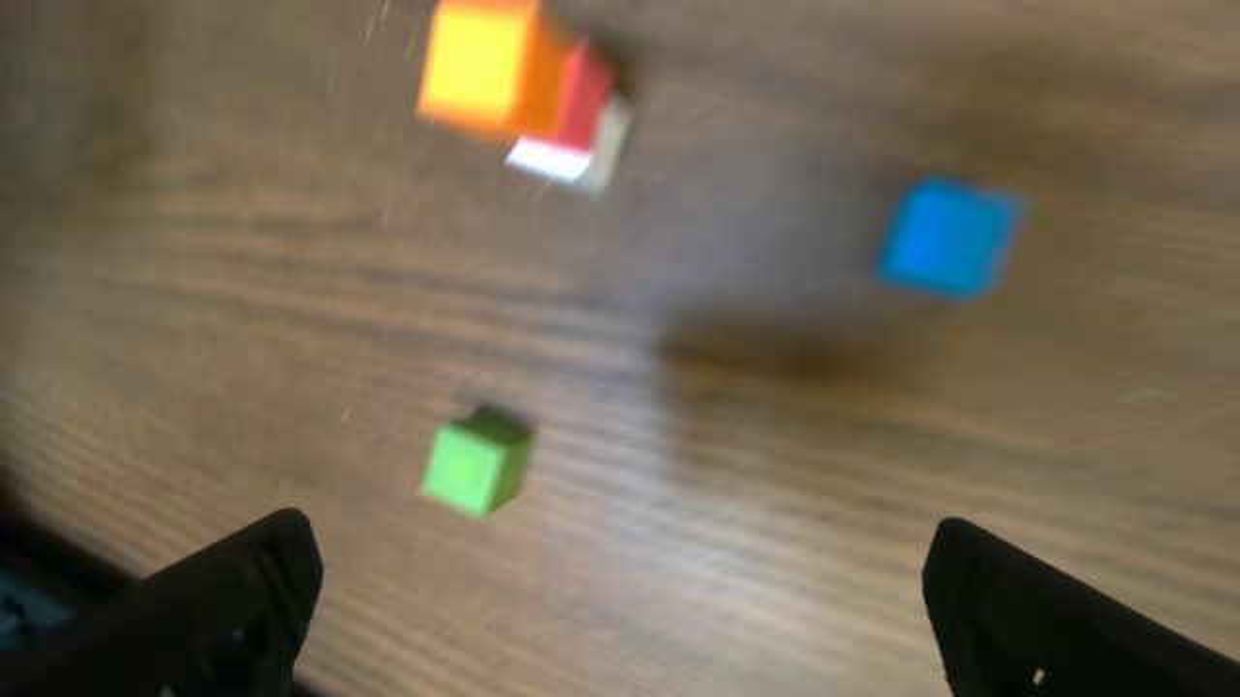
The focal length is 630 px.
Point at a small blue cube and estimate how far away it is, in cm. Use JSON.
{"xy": [948, 237], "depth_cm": 17.8}
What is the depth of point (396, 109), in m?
0.263
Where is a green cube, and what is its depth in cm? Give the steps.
Position in the image: (477, 465)
Edges: (461, 511), (496, 407)
Size in pixels = sqrt((496 - 461)**2 + (511 - 407)**2) = 110 px
Real size ~ 4.3 cm
Distance from the camera = focal length * real size / size in pixels = 630 * 4.3 / 110 = 24.6 cm
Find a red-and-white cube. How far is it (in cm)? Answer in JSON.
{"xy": [580, 119], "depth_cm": 20.3}
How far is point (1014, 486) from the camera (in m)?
0.201
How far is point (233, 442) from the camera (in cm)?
29.5
